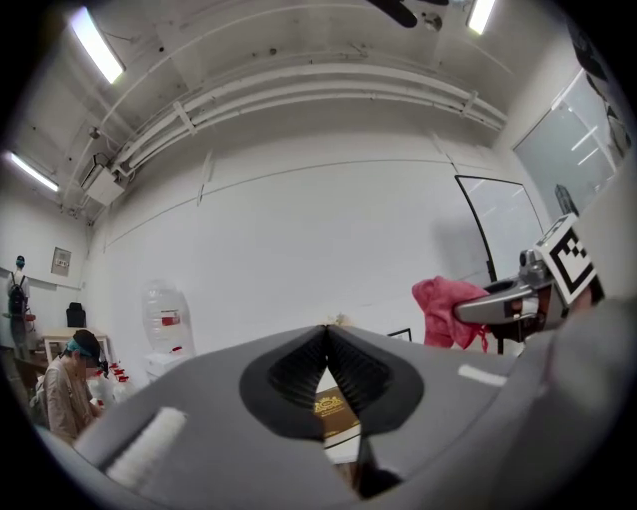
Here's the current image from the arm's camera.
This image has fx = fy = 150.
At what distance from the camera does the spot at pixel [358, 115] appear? That's 133.9 cm.
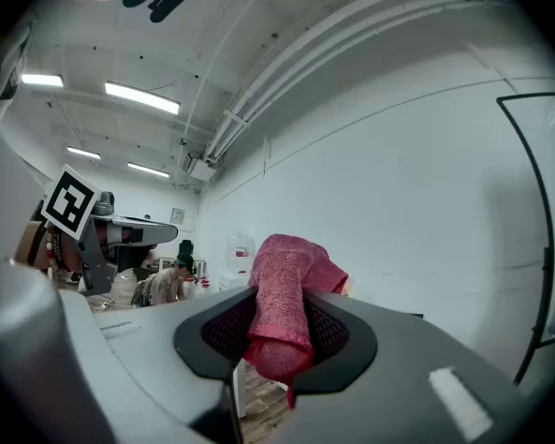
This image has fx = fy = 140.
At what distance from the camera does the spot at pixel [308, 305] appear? That's 8.6 cm.
